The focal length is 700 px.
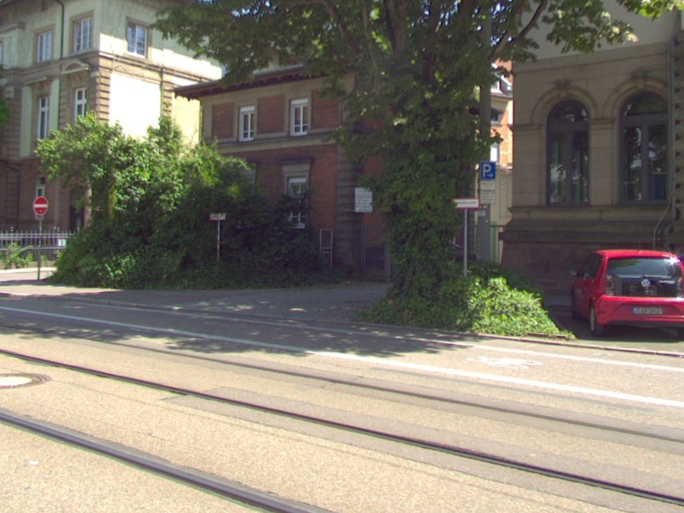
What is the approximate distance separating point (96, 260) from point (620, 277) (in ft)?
49.4

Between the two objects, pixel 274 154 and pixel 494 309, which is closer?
pixel 494 309

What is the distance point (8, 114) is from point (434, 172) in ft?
82.9

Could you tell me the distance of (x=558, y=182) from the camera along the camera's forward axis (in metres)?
21.9

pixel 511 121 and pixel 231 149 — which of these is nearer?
pixel 511 121

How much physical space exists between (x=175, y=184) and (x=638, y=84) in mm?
13269

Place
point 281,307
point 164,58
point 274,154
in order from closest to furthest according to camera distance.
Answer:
point 281,307 → point 274,154 → point 164,58

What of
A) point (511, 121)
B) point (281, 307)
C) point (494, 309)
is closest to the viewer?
point (494, 309)

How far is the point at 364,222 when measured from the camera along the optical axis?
24140mm

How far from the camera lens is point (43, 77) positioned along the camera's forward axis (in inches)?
1294

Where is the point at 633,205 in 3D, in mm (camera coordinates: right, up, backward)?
(7542, 1302, -18180)

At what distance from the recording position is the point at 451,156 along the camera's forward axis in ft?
46.1

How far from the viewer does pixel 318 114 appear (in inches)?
955

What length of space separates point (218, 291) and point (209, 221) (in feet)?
8.43

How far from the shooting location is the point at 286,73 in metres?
24.7

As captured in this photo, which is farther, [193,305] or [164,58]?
[164,58]

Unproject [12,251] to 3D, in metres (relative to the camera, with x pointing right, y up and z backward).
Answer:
(-13.38, 0.21, -28.02)

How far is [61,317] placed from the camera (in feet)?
40.6

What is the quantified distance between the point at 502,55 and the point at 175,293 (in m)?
10.7

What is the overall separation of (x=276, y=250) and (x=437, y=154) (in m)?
8.77

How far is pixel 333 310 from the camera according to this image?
49.0 ft

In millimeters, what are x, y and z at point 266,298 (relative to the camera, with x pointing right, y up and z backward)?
(-1876, -1014, -17348)

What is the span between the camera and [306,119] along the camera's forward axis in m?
24.5
